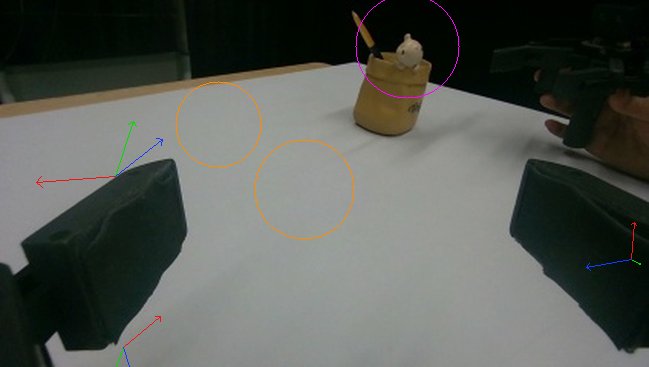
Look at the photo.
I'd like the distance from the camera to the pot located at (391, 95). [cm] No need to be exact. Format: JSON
{"value_cm": 36}
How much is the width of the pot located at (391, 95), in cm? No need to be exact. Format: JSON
{"value_cm": 7}
